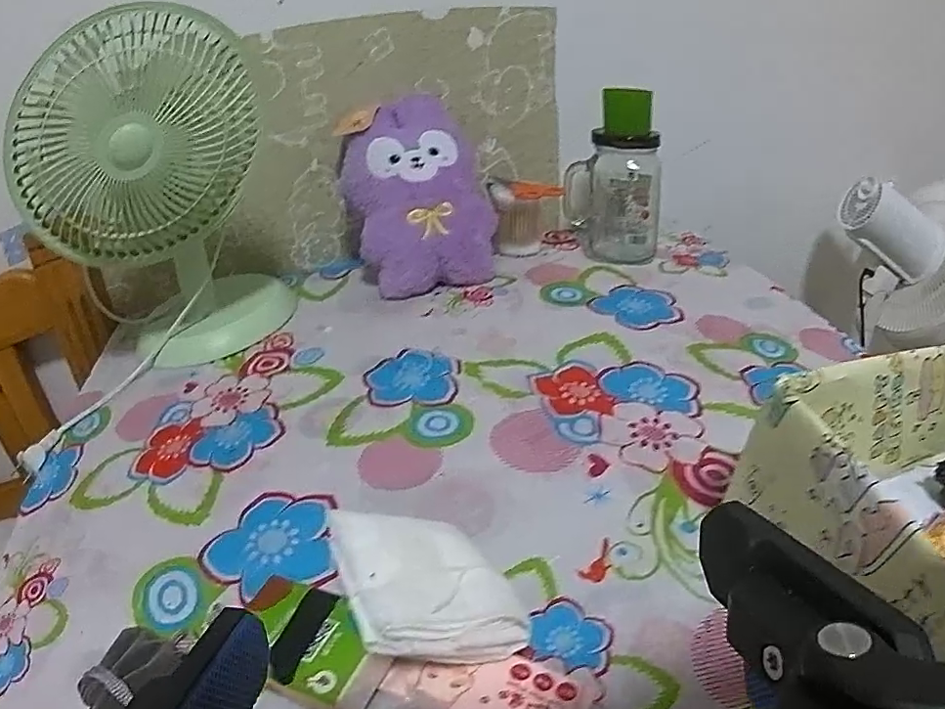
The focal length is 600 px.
Would a person facing the camera need to reach to their left to get the green desk fan?
Answer:
no
If this photo were printed on thin paper and viewed from the front, which side would the green desk fan be on, left or right?
Answer:
left
